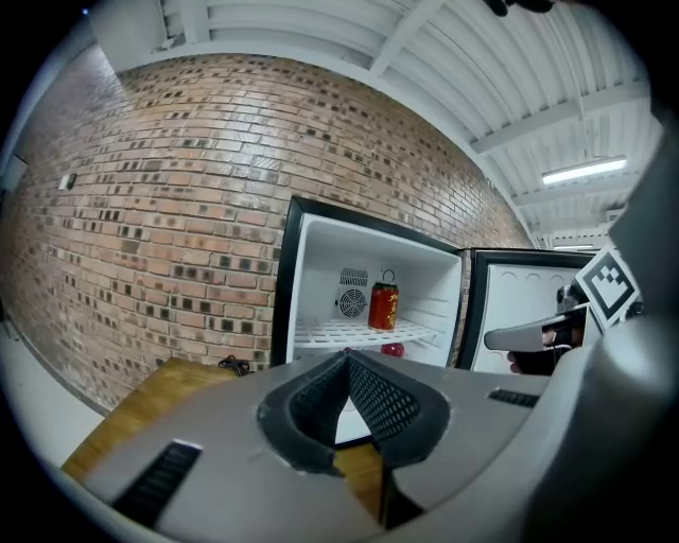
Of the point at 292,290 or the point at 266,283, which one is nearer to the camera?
the point at 292,290

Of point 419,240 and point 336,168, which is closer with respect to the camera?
point 419,240

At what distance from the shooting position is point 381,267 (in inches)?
19.72

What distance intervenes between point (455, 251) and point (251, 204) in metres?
0.690

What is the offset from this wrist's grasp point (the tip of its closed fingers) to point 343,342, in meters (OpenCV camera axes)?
(-0.004, 0.081, 0.172)

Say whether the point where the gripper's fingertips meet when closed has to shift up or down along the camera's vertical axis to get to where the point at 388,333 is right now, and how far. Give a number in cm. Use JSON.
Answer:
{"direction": "down", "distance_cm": 9.6}

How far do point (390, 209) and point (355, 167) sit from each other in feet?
0.906

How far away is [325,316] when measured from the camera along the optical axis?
1.435ft

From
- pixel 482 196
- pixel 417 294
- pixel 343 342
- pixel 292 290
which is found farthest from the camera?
pixel 482 196

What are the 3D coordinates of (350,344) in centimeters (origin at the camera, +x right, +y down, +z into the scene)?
(1.8, 13.8, 28.1)

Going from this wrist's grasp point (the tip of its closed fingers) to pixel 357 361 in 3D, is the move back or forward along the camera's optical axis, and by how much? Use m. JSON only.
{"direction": "back", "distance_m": 0.018}

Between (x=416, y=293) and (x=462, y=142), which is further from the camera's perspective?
(x=462, y=142)

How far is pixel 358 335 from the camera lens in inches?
12.65

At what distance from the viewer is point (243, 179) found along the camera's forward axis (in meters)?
0.531

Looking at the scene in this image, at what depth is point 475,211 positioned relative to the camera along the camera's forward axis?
45.09 inches

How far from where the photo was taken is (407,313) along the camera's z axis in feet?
1.558

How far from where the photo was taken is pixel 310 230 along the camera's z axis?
262mm

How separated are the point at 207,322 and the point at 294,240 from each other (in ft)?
1.929

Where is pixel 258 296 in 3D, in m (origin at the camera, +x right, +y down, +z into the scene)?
(-0.317, 0.102, 0.568)

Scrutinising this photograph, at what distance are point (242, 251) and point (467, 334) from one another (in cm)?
73.8

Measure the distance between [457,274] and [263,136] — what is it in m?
0.892

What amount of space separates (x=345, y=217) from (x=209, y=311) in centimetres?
61.9

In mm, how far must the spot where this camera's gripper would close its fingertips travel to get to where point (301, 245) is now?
146

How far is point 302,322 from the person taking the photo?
358 millimetres

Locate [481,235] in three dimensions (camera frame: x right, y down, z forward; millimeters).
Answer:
(1277, -311, 1172)

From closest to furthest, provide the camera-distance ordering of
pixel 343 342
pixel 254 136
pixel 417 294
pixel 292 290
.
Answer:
pixel 292 290 < pixel 343 342 < pixel 417 294 < pixel 254 136

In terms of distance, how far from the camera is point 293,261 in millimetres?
206
